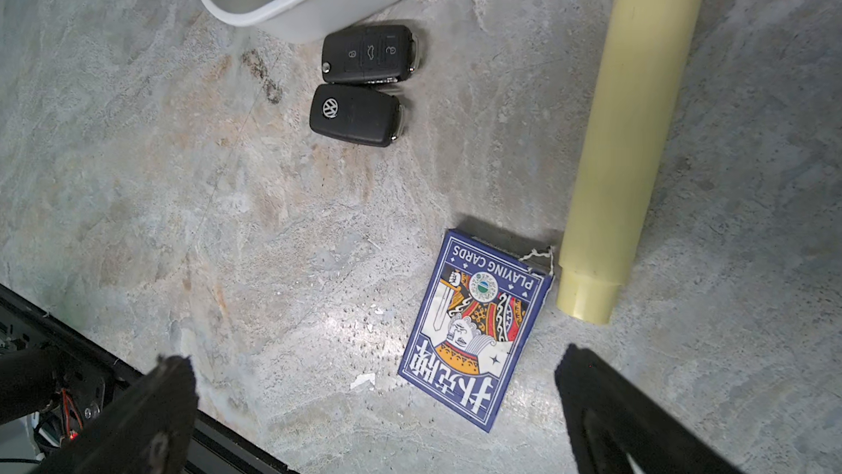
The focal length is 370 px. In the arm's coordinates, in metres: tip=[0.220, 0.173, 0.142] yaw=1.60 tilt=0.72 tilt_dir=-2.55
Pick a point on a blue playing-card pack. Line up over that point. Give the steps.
Blue playing-card pack: pixel (472, 331)
Going straight down, the gripper lands at: (468, 339)
Error right in the picture ≈ 0.003 m
Error up in the picture ≈ 0.005 m
Picture right, in the arm's axes = (cos(yaw), sin(yaw)) = (cos(1.60), sin(1.60)) = (-0.029, 1.000)
Picture up, in the arm's axes = (-sin(yaw), cos(yaw)) = (-1.000, -0.029)
Move = error right × picture right + error up × picture up = 0.003 × (-0.029, 1.000) + 0.005 × (-1.000, -0.029) = (-0.005, 0.003) m
Goal = tip + move = (0.220, 0.173) + (-0.005, 0.003) = (0.215, 0.176) m
Distance to move = √((-0.005)² + 0.003²) = 0.006 m
Lined up already (within 0.02 m)? 0.006 < 0.02, so yes
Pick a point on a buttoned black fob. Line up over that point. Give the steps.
Buttoned black fob: pixel (368, 53)
Going straight down, the gripper lands at: (468, 339)
Error right in the picture ≈ -0.060 m
Error up in the picture ≈ 0.167 m
Picture right, in the arm's axes = (cos(yaw), sin(yaw)) = (cos(1.60), sin(1.60)) = (-0.029, 1.000)
Picture up, in the arm's axes = (-sin(yaw), cos(yaw)) = (-1.000, -0.029)
Move = error right × picture right + error up × picture up = -0.060 × (-0.029, 1.000) + 0.167 × (-1.000, -0.029) = (-0.165, -0.065) m
Goal = tip + move = (0.220, 0.173) + (-0.165, -0.065) = (0.055, 0.108) m
Distance to move = √((-0.165)² + (-0.065)²) = 0.177 m
Lined up already (within 0.02 m)? 0.177 ≥ 0.02, so no
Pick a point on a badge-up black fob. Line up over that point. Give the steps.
Badge-up black fob: pixel (355, 113)
Going straight down, the gripper lands at: (468, 339)
Error right in the picture ≈ -0.071 m
Error up in the picture ≈ 0.132 m
Picture right, in the arm's axes = (cos(yaw), sin(yaw)) = (cos(1.60), sin(1.60)) = (-0.029, 1.000)
Picture up, in the arm's axes = (-sin(yaw), cos(yaw)) = (-1.000, -0.029)
Move = error right × picture right + error up × picture up = -0.071 × (-0.029, 1.000) + 0.132 × (-1.000, -0.029) = (-0.130, -0.075) m
Goal = tip + move = (0.220, 0.173) + (-0.130, -0.075) = (0.090, 0.098) m
Distance to move = √((-0.130)² + (-0.075)²) = 0.150 m
Lined up already (within 0.02 m)? 0.150 ≥ 0.02, so no
